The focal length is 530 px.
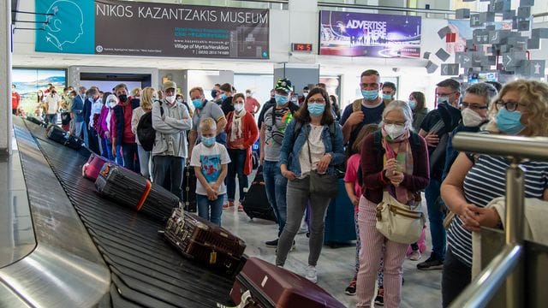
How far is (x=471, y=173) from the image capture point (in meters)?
2.27

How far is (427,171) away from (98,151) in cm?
1078

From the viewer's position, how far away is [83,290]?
1.84 meters

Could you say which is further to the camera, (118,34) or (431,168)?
(118,34)

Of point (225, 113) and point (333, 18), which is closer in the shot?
point (225, 113)

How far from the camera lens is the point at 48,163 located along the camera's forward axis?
223 inches

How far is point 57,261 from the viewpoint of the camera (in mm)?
1976

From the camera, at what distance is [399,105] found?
11.1 ft

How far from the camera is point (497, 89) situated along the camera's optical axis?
476 cm

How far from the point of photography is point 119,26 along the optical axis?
43.7 ft

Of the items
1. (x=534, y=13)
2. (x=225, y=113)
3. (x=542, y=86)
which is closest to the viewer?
(x=542, y=86)

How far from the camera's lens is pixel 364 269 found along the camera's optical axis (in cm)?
336

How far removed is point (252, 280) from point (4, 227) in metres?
1.20

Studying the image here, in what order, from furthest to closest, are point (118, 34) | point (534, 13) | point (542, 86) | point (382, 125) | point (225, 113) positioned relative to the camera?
1. point (534, 13)
2. point (118, 34)
3. point (225, 113)
4. point (382, 125)
5. point (542, 86)

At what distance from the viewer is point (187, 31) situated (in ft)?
45.6

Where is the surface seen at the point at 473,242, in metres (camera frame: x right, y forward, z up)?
(0.64, 1.72, -0.29)

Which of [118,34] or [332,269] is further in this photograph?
[118,34]

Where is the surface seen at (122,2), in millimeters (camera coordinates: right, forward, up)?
(-3764, 13289, 3786)

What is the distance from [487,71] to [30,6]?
1030 centimetres

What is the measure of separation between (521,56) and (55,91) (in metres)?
13.8

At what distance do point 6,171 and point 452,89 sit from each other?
13.0ft

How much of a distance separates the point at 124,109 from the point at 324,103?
5.09 m

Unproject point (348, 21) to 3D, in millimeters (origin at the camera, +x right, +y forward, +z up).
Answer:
(2128, 15156, 3758)
